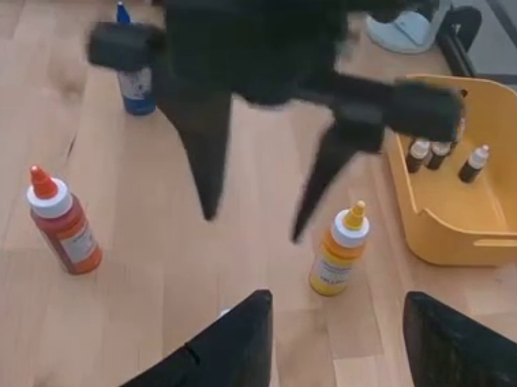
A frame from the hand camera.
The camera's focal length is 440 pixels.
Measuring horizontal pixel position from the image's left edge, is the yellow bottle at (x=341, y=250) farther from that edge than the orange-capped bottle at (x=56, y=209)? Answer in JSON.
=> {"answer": "yes"}
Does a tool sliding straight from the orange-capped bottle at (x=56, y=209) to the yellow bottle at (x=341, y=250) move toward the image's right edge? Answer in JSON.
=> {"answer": "yes"}
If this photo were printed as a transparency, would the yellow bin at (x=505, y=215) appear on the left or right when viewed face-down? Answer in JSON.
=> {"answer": "left"}
